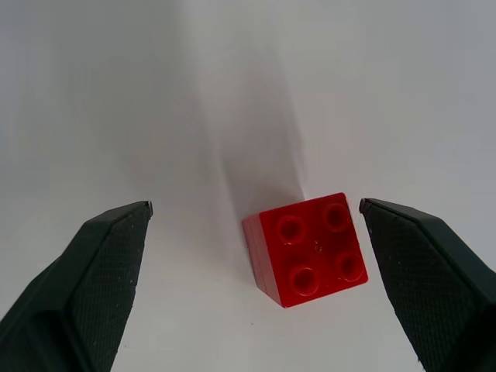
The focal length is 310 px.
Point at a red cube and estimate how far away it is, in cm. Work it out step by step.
Location: (309, 247)
Opposite edges: (291, 205), (317, 298)
Size in pixels = sqrt((317 - 291)^2 + (298 - 205)^2) = 97 px
Actual size ≈ 3.1 cm
Depth = focal length * actual size / size in pixels = 310 * 3.1 / 97 = 9.9 cm
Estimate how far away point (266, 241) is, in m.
0.100
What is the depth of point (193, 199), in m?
0.126
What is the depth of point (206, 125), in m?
0.134
